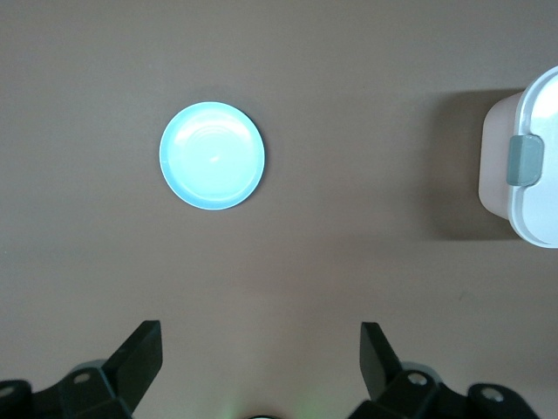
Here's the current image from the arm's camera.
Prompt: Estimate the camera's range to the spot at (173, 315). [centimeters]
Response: Its depth is about 66.5 centimeters.

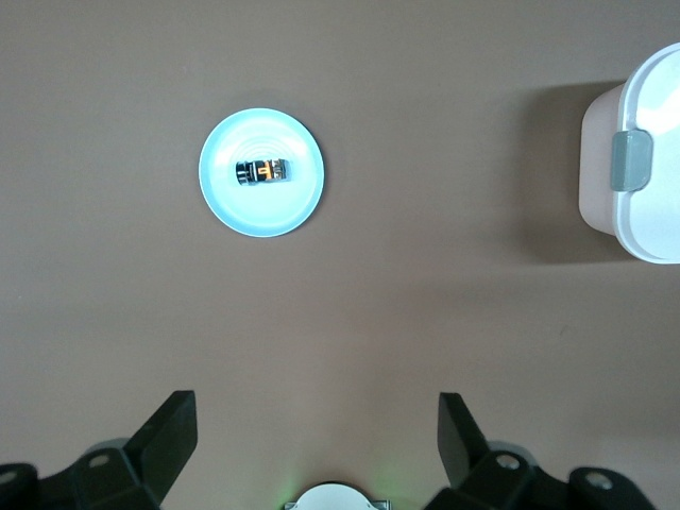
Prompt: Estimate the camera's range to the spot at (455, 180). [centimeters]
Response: Its depth is about 60.9 centimeters.

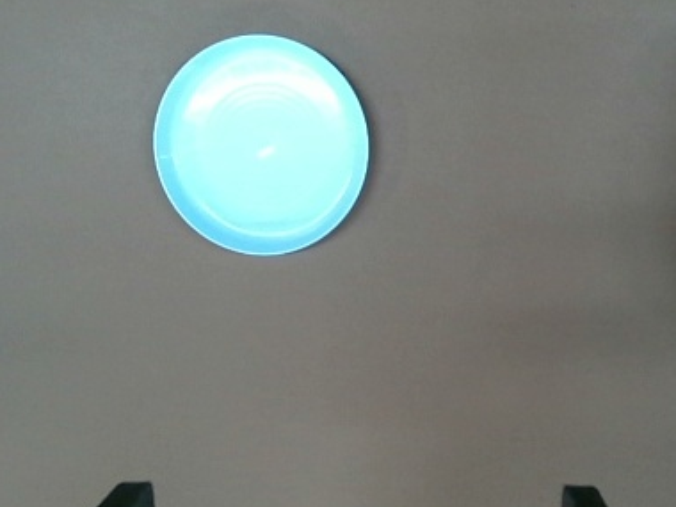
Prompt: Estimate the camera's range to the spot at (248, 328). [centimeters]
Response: Its depth is about 64.5 centimeters.

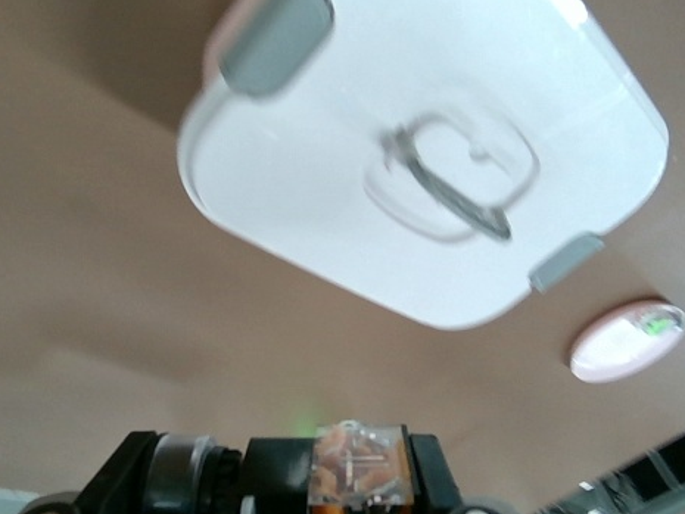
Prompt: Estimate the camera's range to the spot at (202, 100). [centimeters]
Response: Its depth is about 31.1 centimeters.

